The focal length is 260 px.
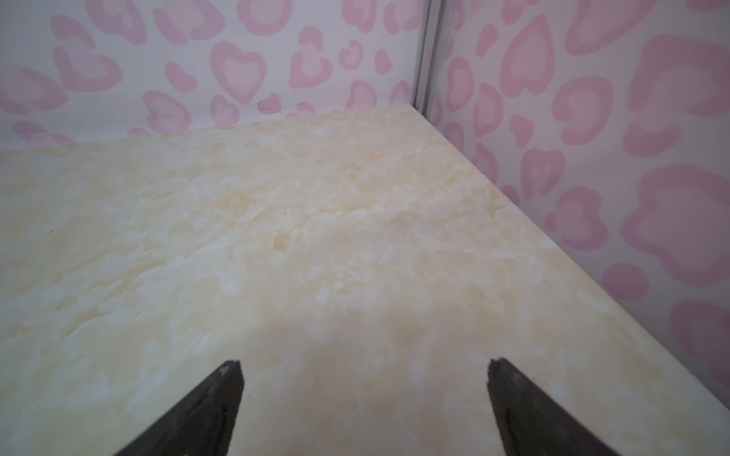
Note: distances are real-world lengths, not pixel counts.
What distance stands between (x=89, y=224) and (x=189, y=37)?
0.25m

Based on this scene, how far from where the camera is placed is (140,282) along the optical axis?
20.1cm

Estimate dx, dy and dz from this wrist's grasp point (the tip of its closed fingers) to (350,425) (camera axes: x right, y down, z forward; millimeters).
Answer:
(-6, 53, 50)

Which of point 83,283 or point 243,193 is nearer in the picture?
point 83,283

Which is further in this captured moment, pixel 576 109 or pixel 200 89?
pixel 200 89

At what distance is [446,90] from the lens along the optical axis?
0.43 m

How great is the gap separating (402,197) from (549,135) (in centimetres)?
17.7

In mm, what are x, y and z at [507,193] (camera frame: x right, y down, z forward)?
(197, -46, 350)

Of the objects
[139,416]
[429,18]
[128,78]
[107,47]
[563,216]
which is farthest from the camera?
[429,18]

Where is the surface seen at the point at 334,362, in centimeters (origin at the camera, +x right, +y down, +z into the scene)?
(-1.9, 8.1, 16.6)

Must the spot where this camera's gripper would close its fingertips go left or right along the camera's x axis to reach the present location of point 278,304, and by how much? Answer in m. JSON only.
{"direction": "left", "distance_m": 0.062}

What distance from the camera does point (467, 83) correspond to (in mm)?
383

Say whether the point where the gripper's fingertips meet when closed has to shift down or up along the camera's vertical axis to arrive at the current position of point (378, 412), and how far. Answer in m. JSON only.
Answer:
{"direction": "down", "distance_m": 0.049}

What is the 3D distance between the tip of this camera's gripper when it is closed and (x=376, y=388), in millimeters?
75

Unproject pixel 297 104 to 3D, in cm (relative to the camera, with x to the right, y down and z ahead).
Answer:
(-10.8, -19.3, 42.4)

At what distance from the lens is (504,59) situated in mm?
319

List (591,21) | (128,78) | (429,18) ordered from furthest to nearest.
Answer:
(429,18) > (128,78) > (591,21)

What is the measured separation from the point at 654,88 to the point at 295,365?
33.2cm

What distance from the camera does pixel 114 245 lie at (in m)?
0.23

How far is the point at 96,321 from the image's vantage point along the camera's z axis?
0.590 ft

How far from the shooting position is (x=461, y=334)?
18.0cm

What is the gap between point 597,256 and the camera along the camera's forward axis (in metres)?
0.26

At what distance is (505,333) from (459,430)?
0.07 m

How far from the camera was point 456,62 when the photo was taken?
1.298ft

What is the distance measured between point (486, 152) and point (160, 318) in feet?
1.34

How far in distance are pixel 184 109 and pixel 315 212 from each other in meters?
0.29

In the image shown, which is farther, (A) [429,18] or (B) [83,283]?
(A) [429,18]
